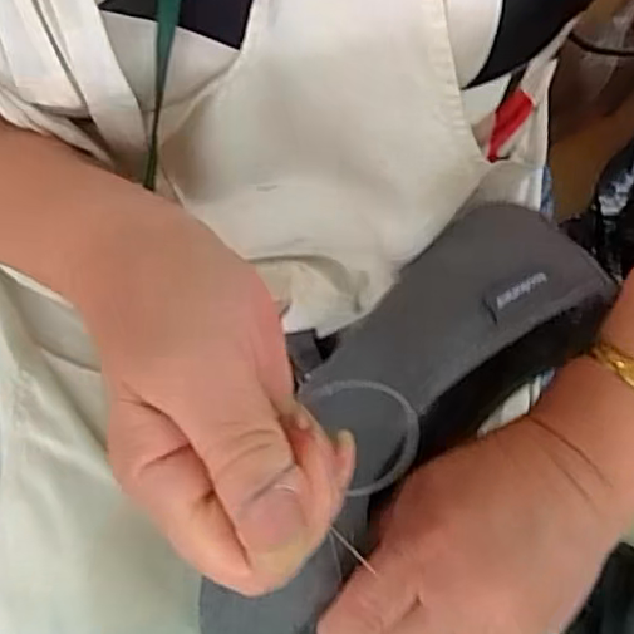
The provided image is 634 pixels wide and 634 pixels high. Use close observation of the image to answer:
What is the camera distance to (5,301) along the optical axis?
406 millimetres

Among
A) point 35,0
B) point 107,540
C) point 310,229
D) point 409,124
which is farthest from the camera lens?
point 107,540

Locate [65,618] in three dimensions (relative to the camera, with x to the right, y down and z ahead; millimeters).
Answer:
(-124, 149, 370)

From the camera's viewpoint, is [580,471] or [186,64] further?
[580,471]

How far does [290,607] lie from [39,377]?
0.612 ft

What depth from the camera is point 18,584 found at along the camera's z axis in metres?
0.380

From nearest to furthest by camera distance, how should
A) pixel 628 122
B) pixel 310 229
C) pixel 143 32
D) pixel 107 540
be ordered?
pixel 143 32 → pixel 310 229 → pixel 107 540 → pixel 628 122

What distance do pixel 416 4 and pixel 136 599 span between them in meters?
0.304

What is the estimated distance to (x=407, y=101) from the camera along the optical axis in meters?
0.250

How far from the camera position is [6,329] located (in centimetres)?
40.1

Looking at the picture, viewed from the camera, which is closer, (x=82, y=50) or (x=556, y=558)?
(x=82, y=50)

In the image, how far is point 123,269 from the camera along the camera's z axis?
0.713 feet

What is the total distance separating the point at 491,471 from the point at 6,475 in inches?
9.97

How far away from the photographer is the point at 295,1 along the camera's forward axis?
0.219 m

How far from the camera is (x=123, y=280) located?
216mm

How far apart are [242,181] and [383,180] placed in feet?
0.182

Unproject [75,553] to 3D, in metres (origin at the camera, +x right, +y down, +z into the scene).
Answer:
(-0.121, 0.119, 0.377)

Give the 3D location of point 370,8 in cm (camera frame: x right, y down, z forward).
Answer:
(1.5, -8.7, 21.8)

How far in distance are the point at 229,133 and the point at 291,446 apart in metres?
0.125

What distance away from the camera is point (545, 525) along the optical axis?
0.276 metres

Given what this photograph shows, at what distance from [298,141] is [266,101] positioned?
0.023m

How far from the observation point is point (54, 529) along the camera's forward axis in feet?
1.253

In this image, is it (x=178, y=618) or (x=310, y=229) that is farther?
(x=178, y=618)
